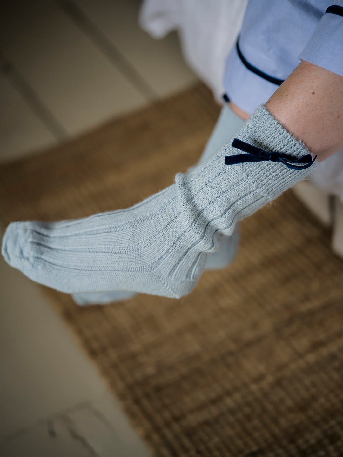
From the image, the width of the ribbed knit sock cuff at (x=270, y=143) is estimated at 9.3 cm.
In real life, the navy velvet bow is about 9.5 cm long.
